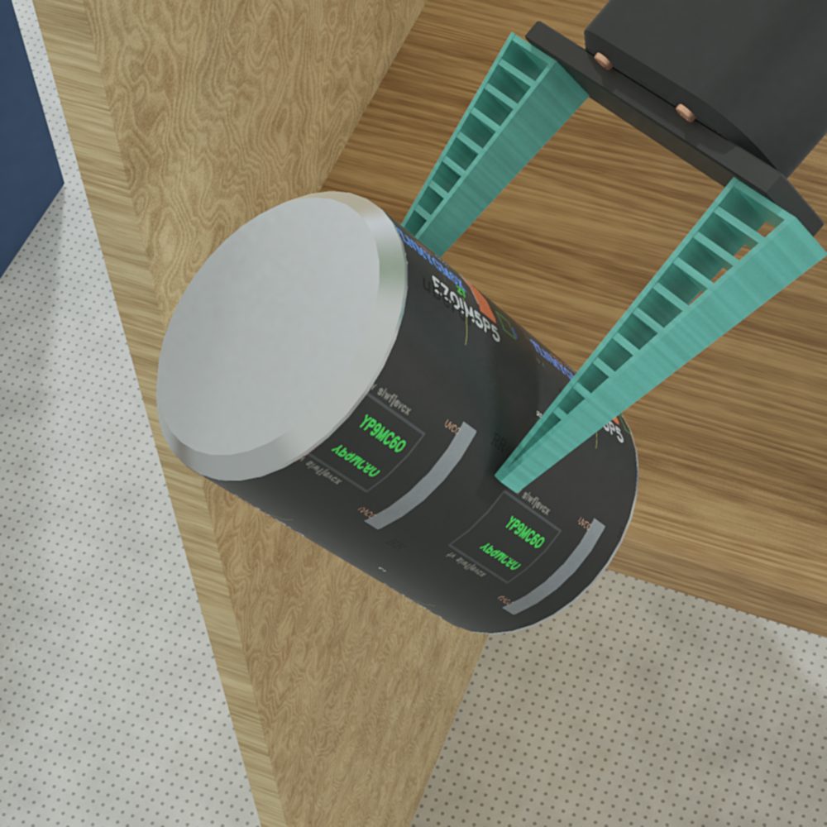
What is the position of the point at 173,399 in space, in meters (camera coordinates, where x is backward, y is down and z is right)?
(-0.410, -0.003, -0.056)

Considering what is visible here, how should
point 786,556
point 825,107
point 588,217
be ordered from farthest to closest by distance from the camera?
1. point 588,217
2. point 786,556
3. point 825,107

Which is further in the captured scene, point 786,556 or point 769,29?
point 786,556

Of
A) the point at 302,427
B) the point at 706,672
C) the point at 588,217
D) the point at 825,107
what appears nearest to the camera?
the point at 302,427

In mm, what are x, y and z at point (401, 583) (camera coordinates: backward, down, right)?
(-436, 42, -3)

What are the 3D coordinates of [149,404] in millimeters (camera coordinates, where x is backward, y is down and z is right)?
(-763, -4, -115)

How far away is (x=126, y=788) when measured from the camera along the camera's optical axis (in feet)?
5.15

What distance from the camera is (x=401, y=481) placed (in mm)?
397

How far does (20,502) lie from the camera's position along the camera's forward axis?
1.75m

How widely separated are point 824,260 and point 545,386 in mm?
415

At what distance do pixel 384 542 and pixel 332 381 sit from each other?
0.05 meters

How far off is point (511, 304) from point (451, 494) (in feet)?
1.31

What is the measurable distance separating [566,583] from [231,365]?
0.10 metres

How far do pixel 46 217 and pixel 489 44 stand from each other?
116.7 centimetres

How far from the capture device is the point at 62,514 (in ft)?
5.71

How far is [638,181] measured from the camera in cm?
83.8

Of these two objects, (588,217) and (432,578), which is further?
(588,217)

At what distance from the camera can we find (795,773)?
155.5 cm

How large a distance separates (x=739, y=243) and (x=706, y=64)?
0.04m

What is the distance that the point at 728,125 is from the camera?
40.0 centimetres

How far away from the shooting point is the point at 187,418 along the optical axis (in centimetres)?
40.3

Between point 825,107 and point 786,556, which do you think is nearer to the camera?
point 825,107

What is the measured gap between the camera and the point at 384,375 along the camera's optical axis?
38.0cm
